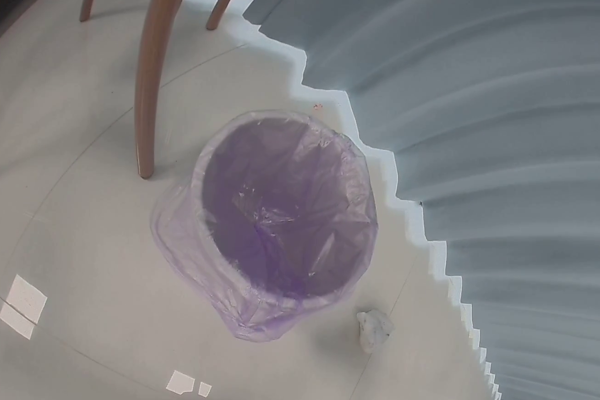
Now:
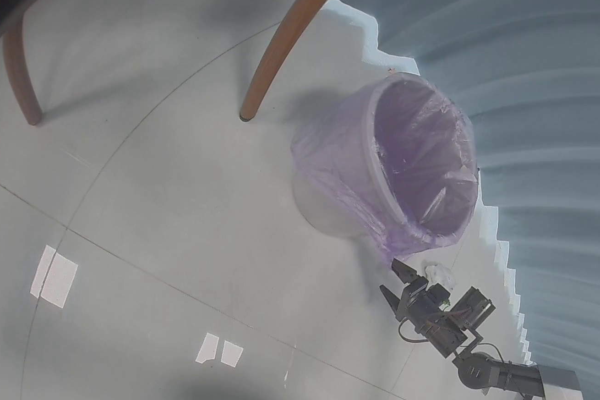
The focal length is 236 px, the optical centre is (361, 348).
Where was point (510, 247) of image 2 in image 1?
[464, 281]
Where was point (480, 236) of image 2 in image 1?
[428, 273]
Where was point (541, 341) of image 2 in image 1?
[503, 373]
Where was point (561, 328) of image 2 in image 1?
[525, 359]
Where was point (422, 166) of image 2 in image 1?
[313, 210]
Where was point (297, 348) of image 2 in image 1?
out of view
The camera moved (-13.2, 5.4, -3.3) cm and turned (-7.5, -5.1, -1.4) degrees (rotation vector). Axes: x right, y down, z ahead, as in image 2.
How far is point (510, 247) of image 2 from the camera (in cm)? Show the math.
Same point in image 1: (464, 281)
Lens distortion: too large to triangulate
Depth: about 88.5 cm
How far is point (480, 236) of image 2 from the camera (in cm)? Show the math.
Same point in image 1: (428, 273)
Lens distortion: too large to triangulate
Depth: about 77.9 cm
